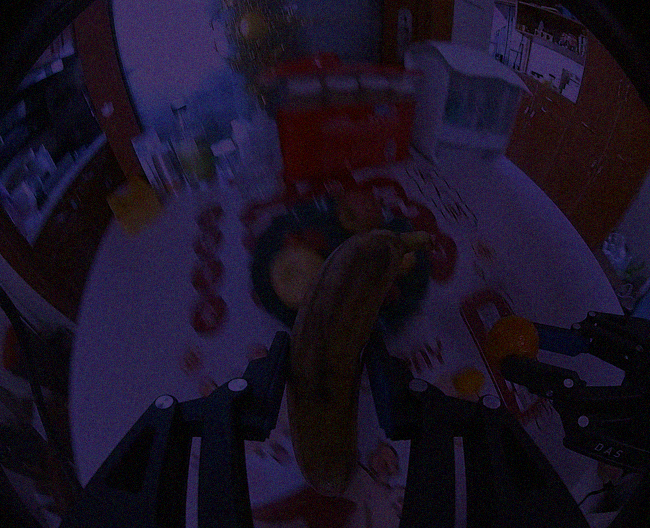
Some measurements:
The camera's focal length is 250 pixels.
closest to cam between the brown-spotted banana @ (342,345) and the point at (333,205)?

The brown-spotted banana @ (342,345), I think.

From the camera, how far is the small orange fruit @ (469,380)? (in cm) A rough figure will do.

About 22 cm from the camera.

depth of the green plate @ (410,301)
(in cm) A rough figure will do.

Somewhere near 29 cm.

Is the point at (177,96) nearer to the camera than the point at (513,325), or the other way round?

the point at (513,325)

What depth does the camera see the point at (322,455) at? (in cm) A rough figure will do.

About 10 cm.

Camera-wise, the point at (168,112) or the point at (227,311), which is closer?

I'd say the point at (227,311).

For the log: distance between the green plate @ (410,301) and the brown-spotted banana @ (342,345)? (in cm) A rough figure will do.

Approximately 21 cm.

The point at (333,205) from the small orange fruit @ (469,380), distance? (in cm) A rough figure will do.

Best guess: 31 cm.

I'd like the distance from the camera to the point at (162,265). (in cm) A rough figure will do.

It's about 36 cm away.

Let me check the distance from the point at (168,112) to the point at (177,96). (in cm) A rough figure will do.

Looks like 5 cm.

